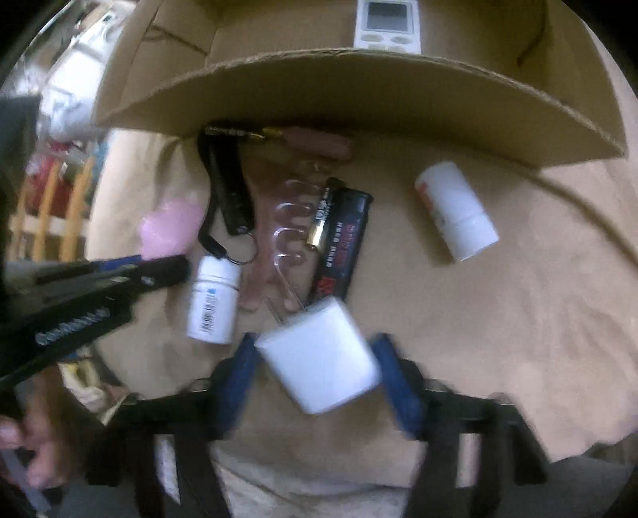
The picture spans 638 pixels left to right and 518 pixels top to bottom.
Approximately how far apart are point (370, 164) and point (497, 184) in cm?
8.1

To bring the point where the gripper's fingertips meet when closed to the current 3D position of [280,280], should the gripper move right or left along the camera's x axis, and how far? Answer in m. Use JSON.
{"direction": "left", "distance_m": 0.022}

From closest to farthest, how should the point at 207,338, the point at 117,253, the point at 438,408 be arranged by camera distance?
the point at 438,408 → the point at 207,338 → the point at 117,253

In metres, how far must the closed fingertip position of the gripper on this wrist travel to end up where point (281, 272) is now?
0.046

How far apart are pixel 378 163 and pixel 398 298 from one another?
7.8cm

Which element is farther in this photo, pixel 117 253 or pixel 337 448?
pixel 117 253

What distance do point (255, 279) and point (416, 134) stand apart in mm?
133

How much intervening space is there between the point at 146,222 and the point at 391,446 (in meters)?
0.210

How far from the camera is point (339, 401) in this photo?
99 millimetres

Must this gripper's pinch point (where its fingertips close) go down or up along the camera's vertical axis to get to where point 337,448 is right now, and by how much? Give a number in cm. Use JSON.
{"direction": "down", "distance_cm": 7.4}

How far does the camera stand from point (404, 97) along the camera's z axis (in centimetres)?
7.9

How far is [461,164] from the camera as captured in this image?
118mm

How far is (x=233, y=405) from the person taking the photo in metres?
0.074

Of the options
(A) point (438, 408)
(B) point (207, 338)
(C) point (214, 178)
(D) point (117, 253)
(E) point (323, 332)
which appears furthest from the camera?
(D) point (117, 253)

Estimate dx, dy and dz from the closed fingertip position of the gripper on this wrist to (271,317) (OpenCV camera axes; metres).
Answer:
(-0.028, -0.012, 0.011)

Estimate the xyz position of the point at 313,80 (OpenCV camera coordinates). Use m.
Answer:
(-0.002, -0.079, 0.076)

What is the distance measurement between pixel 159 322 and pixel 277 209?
0.128 m

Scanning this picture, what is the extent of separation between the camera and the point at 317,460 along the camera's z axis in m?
0.131

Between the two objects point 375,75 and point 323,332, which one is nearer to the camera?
point 375,75

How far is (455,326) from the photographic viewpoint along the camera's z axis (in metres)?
0.117

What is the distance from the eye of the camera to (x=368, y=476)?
12.3 centimetres

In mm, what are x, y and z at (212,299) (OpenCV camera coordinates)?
(-56, 13, 123)

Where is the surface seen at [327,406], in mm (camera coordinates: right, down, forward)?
(5, 58, 99)

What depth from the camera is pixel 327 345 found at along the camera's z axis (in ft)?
0.324

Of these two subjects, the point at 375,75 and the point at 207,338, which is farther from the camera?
the point at 207,338

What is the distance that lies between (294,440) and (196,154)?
22.4 cm

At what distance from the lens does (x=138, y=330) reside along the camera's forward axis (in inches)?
6.73
